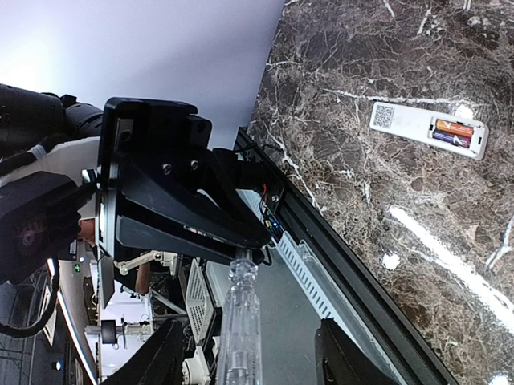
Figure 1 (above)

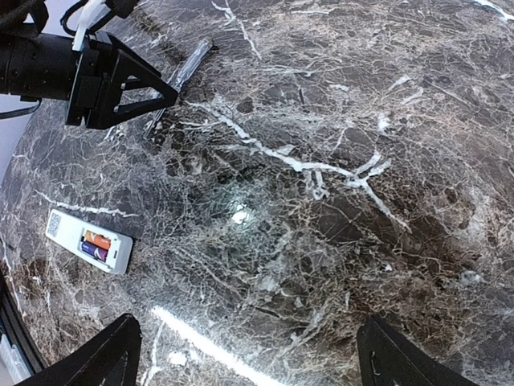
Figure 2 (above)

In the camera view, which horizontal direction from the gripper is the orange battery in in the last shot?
left

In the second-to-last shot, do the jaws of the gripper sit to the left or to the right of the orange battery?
left

